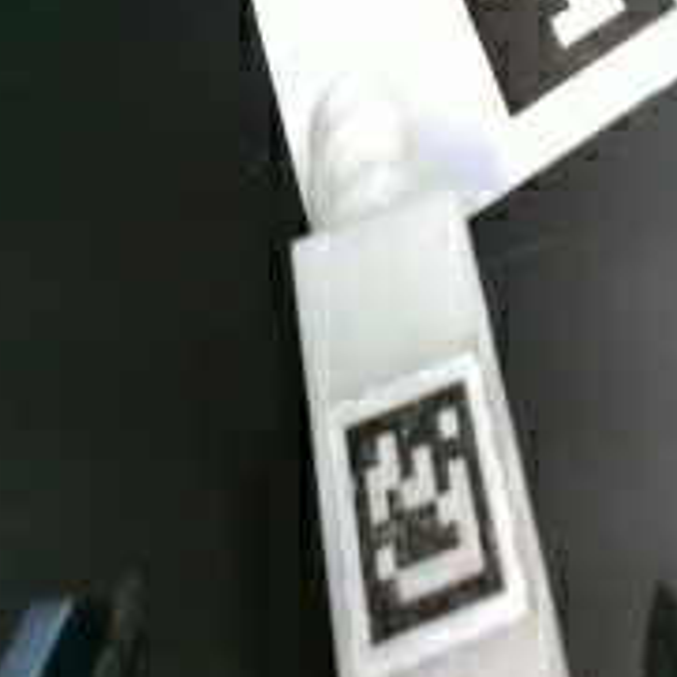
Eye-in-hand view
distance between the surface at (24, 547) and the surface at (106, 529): 1.7 cm
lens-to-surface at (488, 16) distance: 15.2 cm
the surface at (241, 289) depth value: 13.8 cm
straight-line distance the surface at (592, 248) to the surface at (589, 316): 1.0 cm
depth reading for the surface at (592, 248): 12.8 cm
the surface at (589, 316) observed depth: 12.3 cm
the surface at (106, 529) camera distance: 12.5 cm
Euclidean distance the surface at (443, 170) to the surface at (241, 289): 5.0 cm
